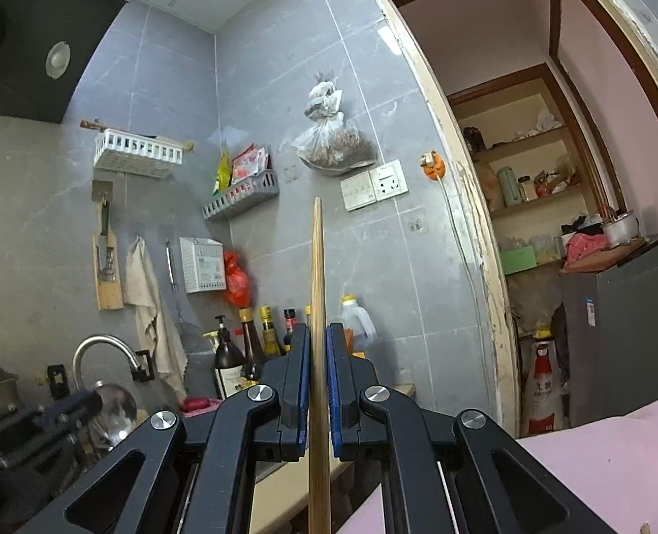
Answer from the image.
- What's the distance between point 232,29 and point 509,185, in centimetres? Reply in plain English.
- 177 centimetres or so.
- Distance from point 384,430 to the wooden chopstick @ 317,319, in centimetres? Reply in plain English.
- roughly 7 centimetres
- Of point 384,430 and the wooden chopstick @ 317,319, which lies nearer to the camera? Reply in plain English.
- Point 384,430, by the look of it.
